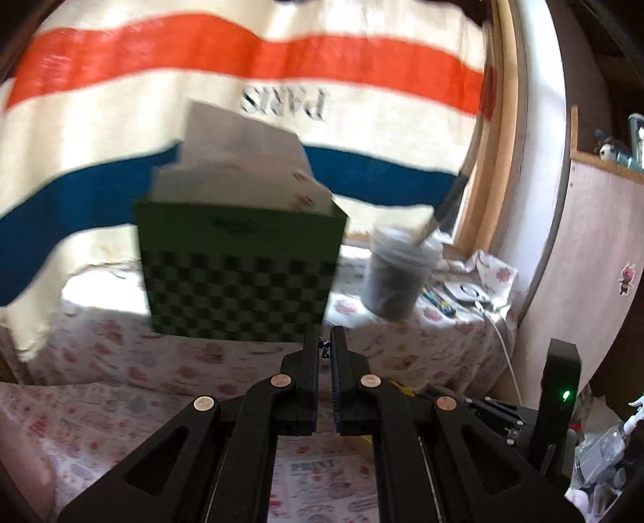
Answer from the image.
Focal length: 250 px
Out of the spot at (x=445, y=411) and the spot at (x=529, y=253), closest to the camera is the spot at (x=445, y=411).
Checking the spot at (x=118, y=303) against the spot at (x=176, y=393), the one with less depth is the spot at (x=118, y=303).
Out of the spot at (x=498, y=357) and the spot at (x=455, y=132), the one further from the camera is the spot at (x=498, y=357).
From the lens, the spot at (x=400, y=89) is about 19.2 centimetres away.
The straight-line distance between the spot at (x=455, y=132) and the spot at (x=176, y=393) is 47.3 centimetres.
